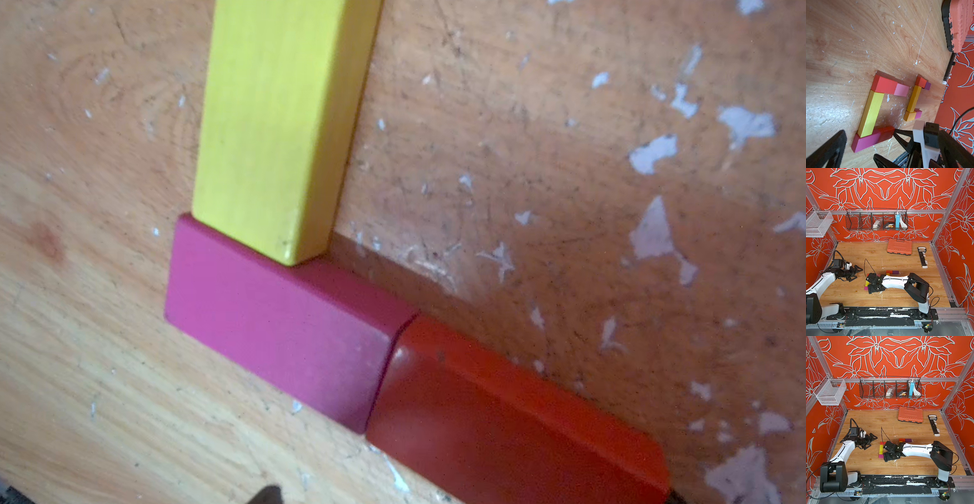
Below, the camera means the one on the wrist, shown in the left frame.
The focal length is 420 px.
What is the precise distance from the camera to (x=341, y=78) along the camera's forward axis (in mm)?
90

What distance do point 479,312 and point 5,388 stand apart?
0.652 ft

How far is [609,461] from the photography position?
76 mm

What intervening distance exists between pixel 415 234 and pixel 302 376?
0.041 metres

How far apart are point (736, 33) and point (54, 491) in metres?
0.267

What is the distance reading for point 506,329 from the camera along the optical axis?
9.5 cm

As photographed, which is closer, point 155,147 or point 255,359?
point 255,359

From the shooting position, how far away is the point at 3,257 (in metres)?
0.170

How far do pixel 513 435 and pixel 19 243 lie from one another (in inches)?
6.91

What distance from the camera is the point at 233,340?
0.109 metres

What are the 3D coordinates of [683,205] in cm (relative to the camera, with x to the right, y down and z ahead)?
(5.5, -0.8, 7.5)

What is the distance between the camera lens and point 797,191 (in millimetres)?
67

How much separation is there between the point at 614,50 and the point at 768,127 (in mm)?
31

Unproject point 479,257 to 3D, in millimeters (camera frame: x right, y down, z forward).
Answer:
(18, 1, 95)

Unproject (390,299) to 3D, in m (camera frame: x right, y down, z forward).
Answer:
(-0.002, 0.010, 0.101)

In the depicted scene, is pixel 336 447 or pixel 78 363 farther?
pixel 78 363

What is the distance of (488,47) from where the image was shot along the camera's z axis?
0.282 ft

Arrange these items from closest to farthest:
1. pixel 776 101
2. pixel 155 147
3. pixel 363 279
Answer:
pixel 776 101
pixel 363 279
pixel 155 147

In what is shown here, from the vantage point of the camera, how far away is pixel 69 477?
18.4cm

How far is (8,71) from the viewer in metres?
0.148

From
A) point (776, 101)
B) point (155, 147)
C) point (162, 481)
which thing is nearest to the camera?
point (776, 101)

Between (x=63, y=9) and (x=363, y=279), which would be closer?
(x=363, y=279)

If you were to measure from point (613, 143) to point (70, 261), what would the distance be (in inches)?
6.64
